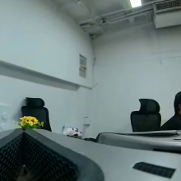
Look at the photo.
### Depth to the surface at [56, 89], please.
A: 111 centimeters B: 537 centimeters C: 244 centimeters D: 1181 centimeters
C

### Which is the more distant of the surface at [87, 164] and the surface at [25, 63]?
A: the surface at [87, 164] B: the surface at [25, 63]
B

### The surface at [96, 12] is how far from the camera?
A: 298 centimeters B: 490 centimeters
A

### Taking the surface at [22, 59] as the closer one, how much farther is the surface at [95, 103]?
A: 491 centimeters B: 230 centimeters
B

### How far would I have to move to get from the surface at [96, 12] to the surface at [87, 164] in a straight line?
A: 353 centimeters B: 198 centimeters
A

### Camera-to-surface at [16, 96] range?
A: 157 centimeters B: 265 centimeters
A

